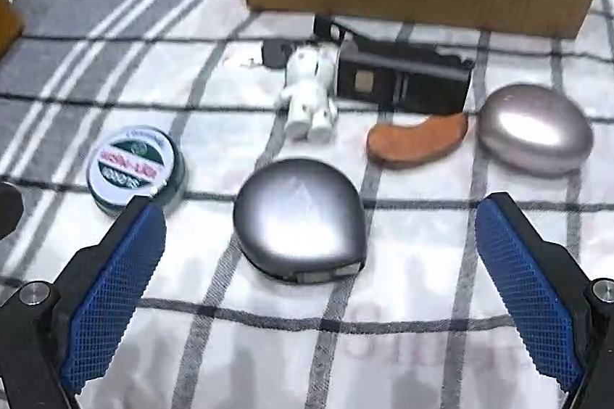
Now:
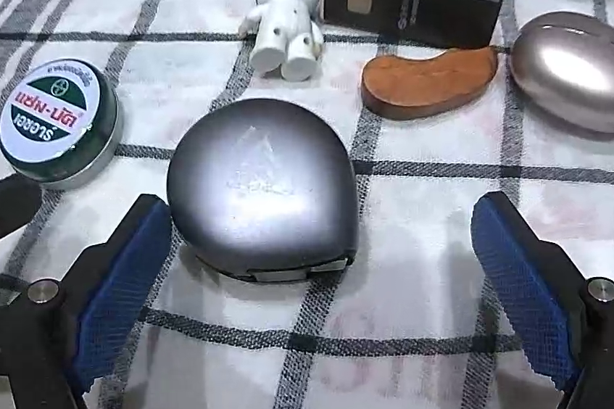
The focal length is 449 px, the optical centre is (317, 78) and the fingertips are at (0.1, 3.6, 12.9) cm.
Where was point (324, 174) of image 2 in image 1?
[343, 209]
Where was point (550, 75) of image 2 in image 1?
[506, 134]
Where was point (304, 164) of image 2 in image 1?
[329, 202]
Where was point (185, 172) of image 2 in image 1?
[245, 211]
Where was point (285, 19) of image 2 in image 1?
[309, 98]
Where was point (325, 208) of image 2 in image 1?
[344, 231]
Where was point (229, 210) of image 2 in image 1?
[278, 235]
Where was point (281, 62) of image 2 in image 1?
[307, 130]
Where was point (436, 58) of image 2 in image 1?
[420, 124]
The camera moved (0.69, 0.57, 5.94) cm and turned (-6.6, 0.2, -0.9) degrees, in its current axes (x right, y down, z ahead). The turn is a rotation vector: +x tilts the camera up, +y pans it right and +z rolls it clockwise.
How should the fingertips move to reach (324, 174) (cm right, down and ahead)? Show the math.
In image 1: (343, 209)
Lens distortion: too large to triangulate
Depth ~ 11.6 cm
Right of the camera = (x - centre x) * depth / focal length = (324 - 317) * 11.6 / 449 = 0.2 cm
Down from the camera = (y - centre y) * depth / focal length = (174 - 78) * 11.6 / 449 = 2.5 cm
From the fingertips = (right, down, depth) - fingertips = (0.2, 2.5, 11.6) - (0.1, 3.6, 12.9) = (0.1, -1.1, -1.3) cm
If I closed now, would that point be between the fingertips? maybe
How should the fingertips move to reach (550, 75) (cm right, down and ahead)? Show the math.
In image 1: (506, 134)
Lens distortion: too large to triangulate
Depth ~ 14.2 cm
Right of the camera ~ 8.2 cm
Down from the camera ~ -0.1 cm
From the fingertips = (right, down, depth) - fingertips = (8.2, -0.1, 14.2) - (0.1, 3.6, 12.9) = (8.1, -3.7, 1.3) cm
If I closed now, would that point be between the fingertips? no
